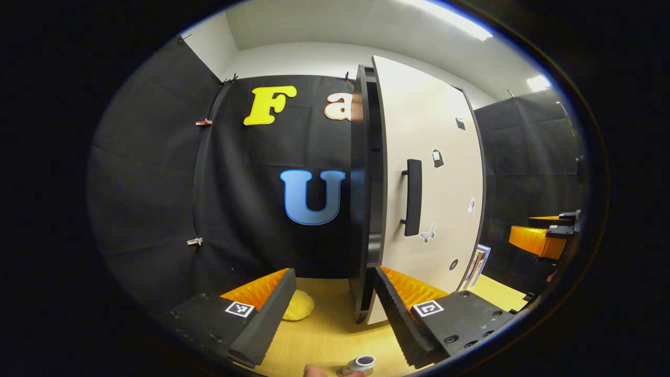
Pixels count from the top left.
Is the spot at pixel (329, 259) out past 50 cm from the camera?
yes

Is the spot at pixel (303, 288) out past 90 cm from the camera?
no

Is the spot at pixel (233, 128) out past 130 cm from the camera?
no

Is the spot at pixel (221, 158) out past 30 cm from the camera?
yes

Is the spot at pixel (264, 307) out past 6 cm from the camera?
yes

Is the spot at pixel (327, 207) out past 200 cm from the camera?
no

